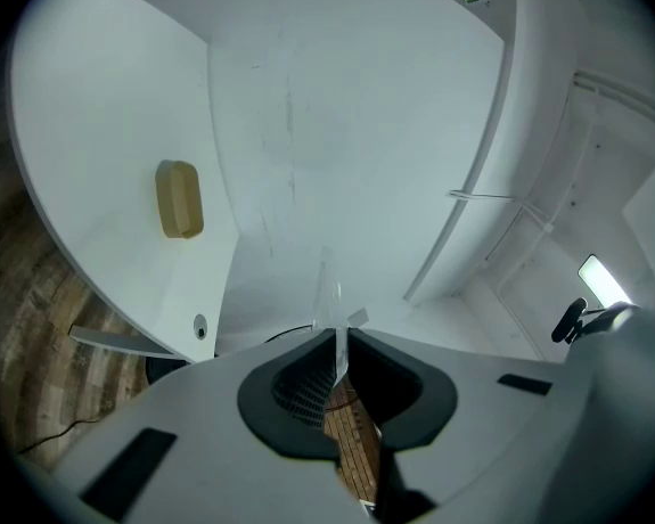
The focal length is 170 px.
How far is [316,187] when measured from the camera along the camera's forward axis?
2.258 ft

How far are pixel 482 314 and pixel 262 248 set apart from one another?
7.994 ft

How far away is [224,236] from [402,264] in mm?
1179

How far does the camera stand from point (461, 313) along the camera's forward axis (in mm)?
1734

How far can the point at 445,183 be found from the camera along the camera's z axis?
0.791 metres

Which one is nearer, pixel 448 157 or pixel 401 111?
pixel 401 111

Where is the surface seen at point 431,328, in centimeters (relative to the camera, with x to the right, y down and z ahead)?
(110.6, 74.5, 162.4)

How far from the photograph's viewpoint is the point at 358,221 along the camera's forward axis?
87.2cm

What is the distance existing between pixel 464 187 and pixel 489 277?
1379mm

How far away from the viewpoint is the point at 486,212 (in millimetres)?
966

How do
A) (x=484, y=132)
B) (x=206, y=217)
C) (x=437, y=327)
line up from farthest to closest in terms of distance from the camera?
1. (x=437, y=327)
2. (x=484, y=132)
3. (x=206, y=217)

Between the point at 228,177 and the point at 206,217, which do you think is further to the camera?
the point at 228,177

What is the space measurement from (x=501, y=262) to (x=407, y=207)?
1.543 meters

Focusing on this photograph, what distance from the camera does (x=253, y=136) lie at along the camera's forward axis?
0.490m

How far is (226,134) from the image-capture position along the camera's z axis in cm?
46.2

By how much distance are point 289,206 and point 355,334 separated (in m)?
0.719

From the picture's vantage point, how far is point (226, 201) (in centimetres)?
61.5

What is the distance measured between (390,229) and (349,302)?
0.781 meters

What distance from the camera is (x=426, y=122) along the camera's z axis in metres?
0.535

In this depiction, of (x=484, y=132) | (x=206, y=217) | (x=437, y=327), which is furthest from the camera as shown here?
(x=437, y=327)

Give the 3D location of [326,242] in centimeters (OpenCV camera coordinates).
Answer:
(-0.7, -10.8, 92.7)

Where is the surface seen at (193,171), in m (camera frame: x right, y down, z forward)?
(-0.321, -0.205, 0.321)

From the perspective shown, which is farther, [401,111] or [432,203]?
[432,203]
